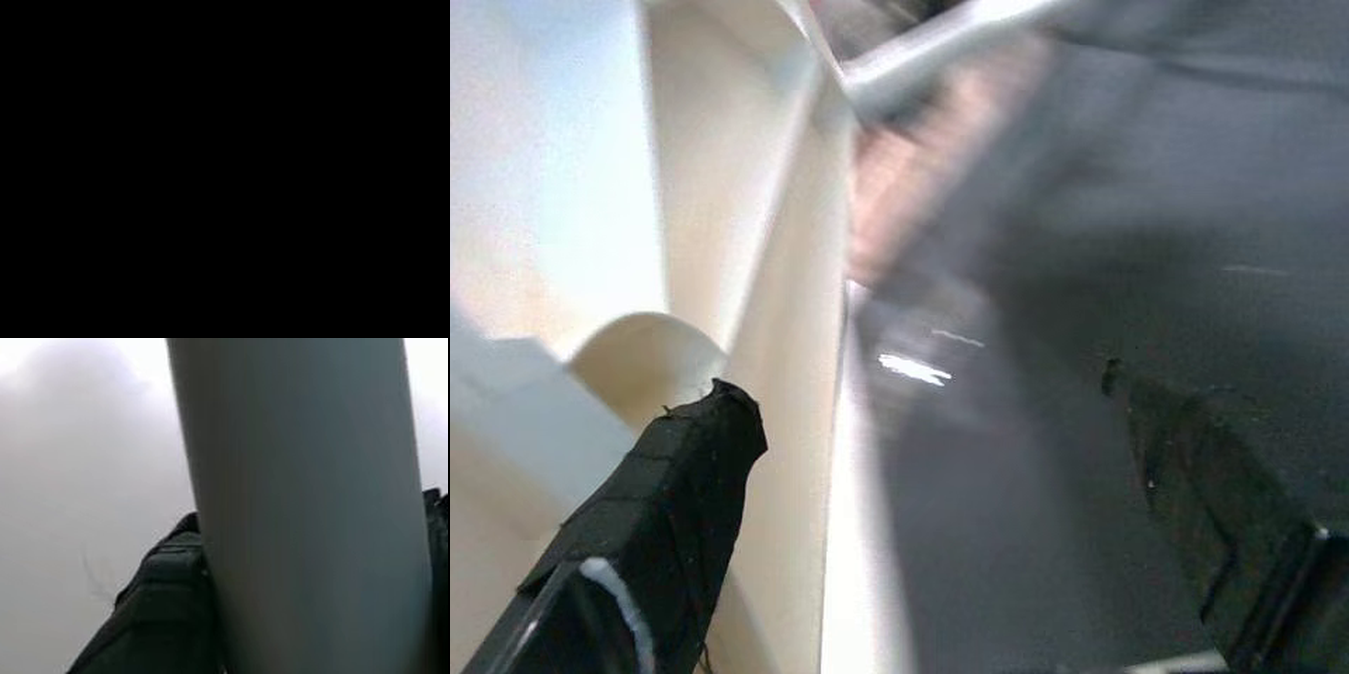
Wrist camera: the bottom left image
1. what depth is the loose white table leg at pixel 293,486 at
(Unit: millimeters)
65 mm
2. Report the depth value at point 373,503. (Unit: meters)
0.066 m
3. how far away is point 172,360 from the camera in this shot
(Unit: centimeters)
6.9 cm
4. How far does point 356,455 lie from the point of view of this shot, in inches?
2.5 in
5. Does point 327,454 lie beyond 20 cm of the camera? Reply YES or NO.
NO
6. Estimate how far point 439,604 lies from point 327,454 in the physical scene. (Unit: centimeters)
2.6 cm
